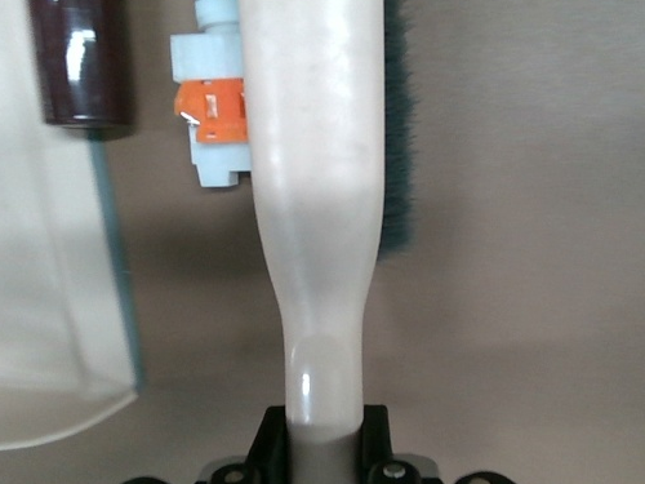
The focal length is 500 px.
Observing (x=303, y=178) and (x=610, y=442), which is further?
(x=610, y=442)

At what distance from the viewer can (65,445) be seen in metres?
0.23

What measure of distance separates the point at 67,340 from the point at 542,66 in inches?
8.18

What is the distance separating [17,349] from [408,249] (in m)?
0.17

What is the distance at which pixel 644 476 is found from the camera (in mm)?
179

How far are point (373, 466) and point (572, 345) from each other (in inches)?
3.88

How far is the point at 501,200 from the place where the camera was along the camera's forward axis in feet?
0.56

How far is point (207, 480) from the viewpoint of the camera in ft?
0.39

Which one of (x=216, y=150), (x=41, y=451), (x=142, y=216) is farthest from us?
(x=41, y=451)

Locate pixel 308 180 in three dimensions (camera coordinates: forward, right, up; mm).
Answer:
(131, -3, 16)

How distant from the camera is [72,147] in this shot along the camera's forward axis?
0.19m

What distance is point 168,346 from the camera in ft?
0.67

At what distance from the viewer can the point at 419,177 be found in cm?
17.3

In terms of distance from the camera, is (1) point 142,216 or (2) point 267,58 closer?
(2) point 267,58

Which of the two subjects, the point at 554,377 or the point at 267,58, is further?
the point at 554,377

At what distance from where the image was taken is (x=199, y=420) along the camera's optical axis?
0.691 feet

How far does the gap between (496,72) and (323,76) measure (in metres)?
0.07

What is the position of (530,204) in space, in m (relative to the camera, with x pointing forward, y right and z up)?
(0.168, 0.072, 0.013)

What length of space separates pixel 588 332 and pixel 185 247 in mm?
153

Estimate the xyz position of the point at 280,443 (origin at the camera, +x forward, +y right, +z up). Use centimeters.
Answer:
(13.8, -1.1, -5.6)

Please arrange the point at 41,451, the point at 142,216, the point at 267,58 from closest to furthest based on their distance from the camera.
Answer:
the point at 267,58 < the point at 142,216 < the point at 41,451

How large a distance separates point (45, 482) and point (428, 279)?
7.73 inches

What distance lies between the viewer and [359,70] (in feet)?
0.42
